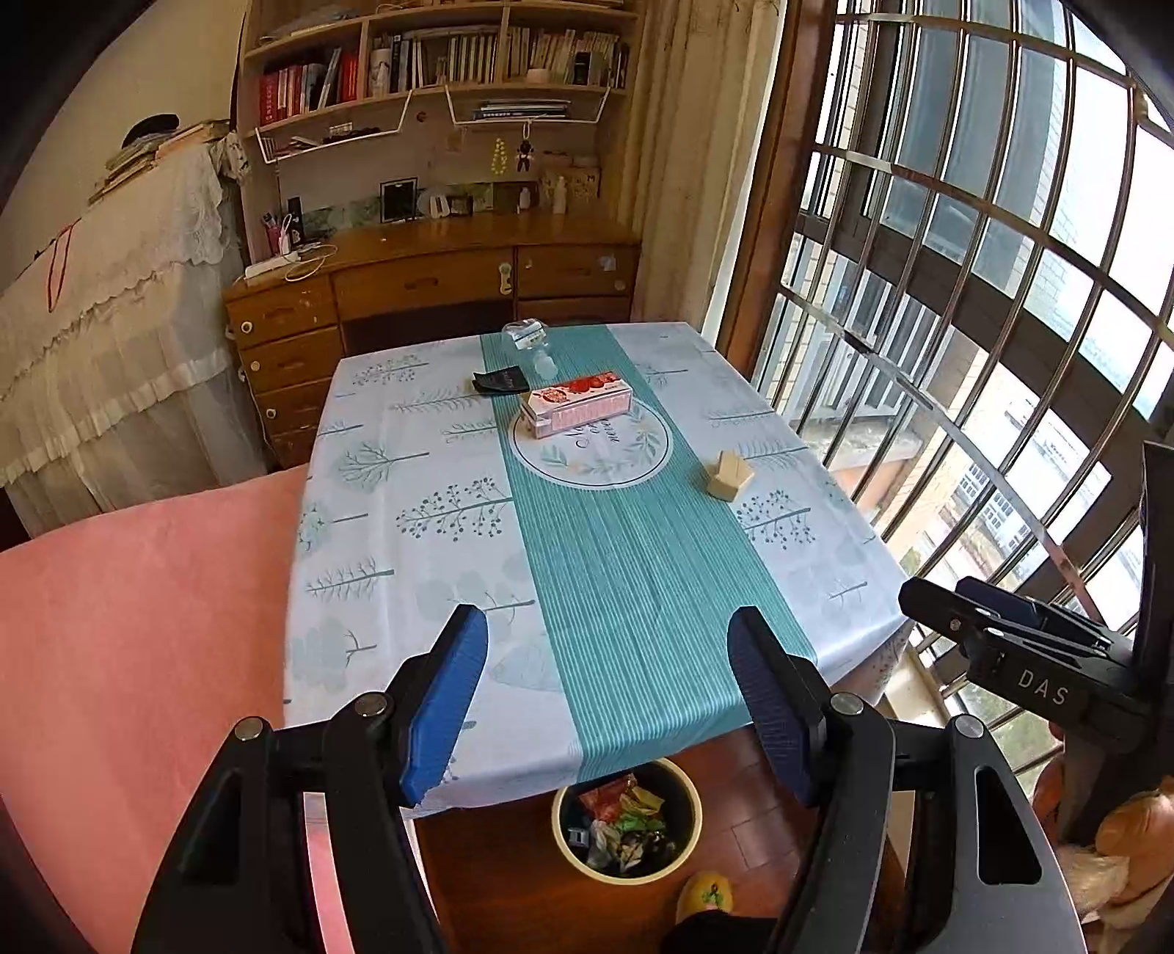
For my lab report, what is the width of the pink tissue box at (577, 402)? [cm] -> Approximately 5.7 centimetres.
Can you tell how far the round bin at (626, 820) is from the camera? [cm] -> Approximately 65.5 centimetres.
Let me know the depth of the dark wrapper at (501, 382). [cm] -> Approximately 60.3 centimetres.
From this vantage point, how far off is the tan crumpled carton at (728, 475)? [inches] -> Approximately 19.0 inches.
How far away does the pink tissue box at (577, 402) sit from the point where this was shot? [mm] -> Approximately 533 millimetres.
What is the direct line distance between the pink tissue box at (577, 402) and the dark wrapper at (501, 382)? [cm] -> Approximately 13.9 centimetres.
